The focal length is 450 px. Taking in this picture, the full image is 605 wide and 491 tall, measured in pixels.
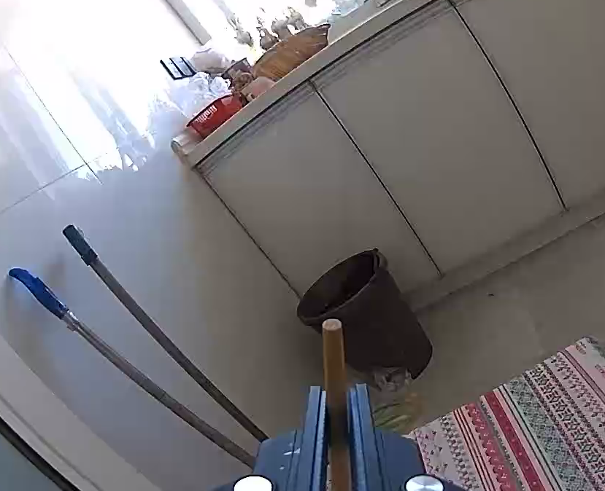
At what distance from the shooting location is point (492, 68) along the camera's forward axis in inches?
37.78

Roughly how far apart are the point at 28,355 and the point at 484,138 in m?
1.07

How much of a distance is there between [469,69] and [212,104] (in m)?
0.71

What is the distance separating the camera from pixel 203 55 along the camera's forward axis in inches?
60.96

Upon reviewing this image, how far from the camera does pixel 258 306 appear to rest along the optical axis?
1.15 meters

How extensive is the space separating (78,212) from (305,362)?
70.8 centimetres

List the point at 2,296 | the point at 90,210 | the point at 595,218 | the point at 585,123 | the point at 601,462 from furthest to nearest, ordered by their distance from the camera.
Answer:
1. the point at 595,218
2. the point at 585,123
3. the point at 90,210
4. the point at 2,296
5. the point at 601,462

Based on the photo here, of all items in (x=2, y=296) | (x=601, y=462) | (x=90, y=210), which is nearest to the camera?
(x=601, y=462)

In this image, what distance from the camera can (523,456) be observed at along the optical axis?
0.41m

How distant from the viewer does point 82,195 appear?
2.733 ft

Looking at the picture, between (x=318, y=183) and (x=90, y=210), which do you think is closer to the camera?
(x=90, y=210)

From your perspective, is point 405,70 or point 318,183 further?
point 318,183

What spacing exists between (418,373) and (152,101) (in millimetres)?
1055

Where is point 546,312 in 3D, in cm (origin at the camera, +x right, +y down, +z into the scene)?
(57.9, 15.0, 95.1)

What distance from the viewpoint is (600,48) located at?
2.831 ft

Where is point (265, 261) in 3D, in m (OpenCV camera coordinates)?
(-0.108, 0.044, 1.298)

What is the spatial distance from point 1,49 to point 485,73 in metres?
1.14

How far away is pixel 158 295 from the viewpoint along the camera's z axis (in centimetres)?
87.9

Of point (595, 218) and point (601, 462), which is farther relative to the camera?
point (595, 218)

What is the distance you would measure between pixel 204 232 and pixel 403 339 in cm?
55.9

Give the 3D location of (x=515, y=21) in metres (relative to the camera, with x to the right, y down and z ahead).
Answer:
(0.493, -0.555, 0.897)

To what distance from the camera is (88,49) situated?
106.7 centimetres

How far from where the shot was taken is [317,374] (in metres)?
1.21
